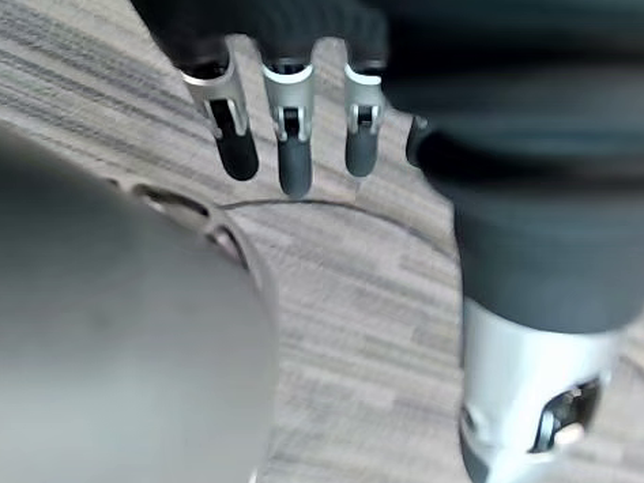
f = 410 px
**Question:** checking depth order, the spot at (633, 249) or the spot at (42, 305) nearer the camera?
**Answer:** The spot at (633, 249)

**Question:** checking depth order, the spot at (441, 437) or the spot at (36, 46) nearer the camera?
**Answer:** The spot at (36, 46)

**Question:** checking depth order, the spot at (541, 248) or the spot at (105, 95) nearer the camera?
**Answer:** The spot at (541, 248)

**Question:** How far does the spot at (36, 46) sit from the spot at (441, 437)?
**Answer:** 83.7 cm

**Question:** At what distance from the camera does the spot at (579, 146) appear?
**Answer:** 6.2 cm

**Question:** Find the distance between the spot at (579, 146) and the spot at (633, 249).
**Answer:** 2.8 cm

